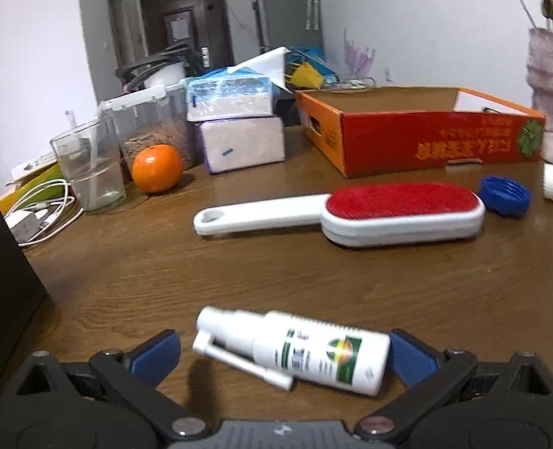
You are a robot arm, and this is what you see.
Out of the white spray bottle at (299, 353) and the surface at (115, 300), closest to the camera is the white spray bottle at (299, 353).
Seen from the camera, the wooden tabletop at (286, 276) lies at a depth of 8.4 inches.
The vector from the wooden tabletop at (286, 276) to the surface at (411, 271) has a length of 3.3 inches.
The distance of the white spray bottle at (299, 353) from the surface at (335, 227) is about 4.4 inches.
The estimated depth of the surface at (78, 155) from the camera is 12.4 inches.
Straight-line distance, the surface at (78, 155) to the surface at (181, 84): 6.0 inches.
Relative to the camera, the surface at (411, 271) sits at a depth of 7.8 inches.
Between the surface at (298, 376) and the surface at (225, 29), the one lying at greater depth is the surface at (225, 29).
